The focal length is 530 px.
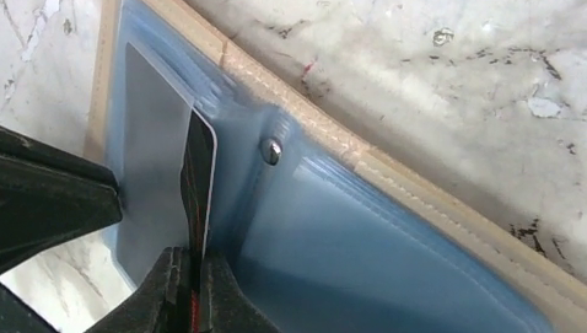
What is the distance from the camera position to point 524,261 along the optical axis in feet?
0.35

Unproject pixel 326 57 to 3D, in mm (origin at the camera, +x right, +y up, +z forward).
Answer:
(7, 26, 130)

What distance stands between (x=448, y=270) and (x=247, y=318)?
4.5cm

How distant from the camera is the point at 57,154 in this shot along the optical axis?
162 mm

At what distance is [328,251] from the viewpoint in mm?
129

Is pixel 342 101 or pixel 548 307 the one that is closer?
pixel 548 307

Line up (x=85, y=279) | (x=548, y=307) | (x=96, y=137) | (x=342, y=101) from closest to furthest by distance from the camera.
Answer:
(x=548, y=307)
(x=342, y=101)
(x=96, y=137)
(x=85, y=279)

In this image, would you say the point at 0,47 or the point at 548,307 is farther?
the point at 0,47

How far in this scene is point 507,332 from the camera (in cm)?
10.9

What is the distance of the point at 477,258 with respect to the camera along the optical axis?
0.11 m

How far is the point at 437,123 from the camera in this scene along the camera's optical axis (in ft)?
0.39

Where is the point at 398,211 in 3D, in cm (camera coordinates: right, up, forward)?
(2.2, -1.0, 11.7)

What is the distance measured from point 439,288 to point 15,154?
0.408 feet

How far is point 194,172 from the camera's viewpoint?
5.73 inches

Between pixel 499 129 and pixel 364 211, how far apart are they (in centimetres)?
3.2

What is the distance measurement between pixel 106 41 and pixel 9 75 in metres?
0.09

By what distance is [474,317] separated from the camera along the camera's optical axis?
0.368 ft

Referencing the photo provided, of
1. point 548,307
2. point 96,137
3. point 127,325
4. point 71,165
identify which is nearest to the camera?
point 127,325

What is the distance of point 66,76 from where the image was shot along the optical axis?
19.5 centimetres

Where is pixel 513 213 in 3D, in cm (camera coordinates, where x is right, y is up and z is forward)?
(4.3, -1.0, 11.3)

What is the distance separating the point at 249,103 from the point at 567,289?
0.08 metres

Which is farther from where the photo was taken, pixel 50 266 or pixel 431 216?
pixel 50 266
